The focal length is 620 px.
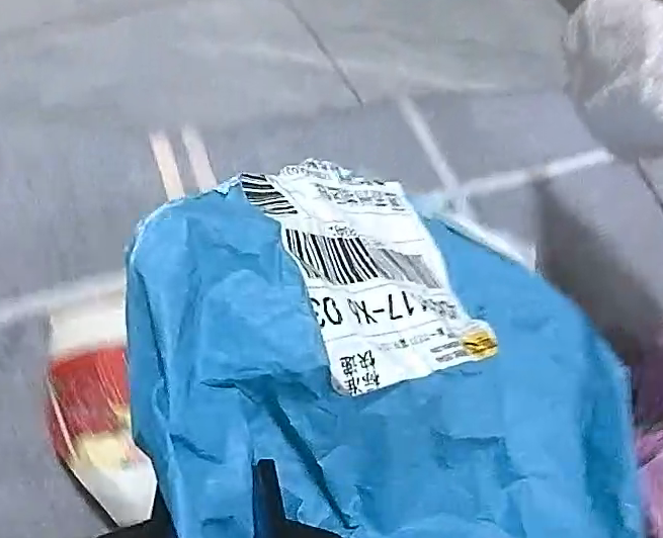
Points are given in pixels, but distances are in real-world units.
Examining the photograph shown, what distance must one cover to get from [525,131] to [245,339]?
270 millimetres

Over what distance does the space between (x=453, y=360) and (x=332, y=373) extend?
0.107 feet

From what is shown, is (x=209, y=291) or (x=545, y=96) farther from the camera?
(x=545, y=96)

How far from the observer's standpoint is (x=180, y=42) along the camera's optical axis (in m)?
0.659

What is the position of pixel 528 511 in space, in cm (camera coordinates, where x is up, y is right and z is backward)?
(-5.3, 4.7, -12.9)

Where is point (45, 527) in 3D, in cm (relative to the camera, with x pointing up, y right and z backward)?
(-9.0, -9.8, -18.7)

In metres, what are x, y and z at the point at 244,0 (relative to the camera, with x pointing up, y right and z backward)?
(0.336, -0.095, -0.720)

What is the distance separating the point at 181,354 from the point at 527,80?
737 millimetres

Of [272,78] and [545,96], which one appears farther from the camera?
[272,78]

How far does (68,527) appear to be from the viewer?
189 mm

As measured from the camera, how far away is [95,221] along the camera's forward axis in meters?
0.253

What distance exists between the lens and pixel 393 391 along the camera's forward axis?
4.96 inches

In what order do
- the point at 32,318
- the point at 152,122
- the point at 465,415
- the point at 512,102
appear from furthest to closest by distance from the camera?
the point at 152,122 → the point at 512,102 → the point at 32,318 → the point at 465,415

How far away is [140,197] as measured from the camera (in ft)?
0.866

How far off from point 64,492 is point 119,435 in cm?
3.8

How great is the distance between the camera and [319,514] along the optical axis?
114 millimetres

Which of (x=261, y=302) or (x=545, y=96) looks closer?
(x=261, y=302)

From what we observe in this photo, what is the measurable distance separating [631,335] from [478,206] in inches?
3.86

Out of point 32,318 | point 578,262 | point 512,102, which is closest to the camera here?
point 32,318

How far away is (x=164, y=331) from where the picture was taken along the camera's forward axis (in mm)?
106

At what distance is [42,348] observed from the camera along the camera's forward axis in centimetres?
22.1

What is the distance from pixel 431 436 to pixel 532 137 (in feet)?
0.820

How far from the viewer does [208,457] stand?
100 millimetres
